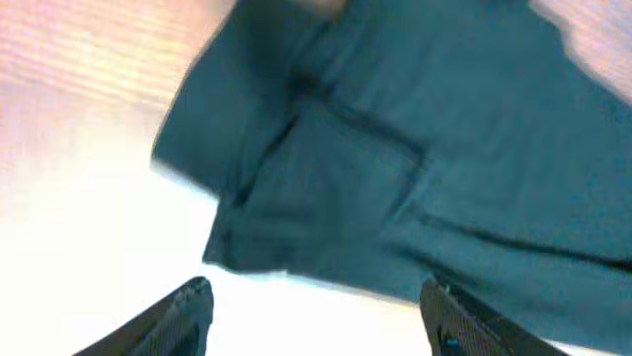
### Determine whether the black fabric at column 405, row 142 is positioned to the right of the gripper in the frame. Write 1 for yes and 0 for no.
1

### Project the fingertip-to-black fabric at column 405, row 142 vector onto the approach axis: how long is it? In cm, please.
23.2

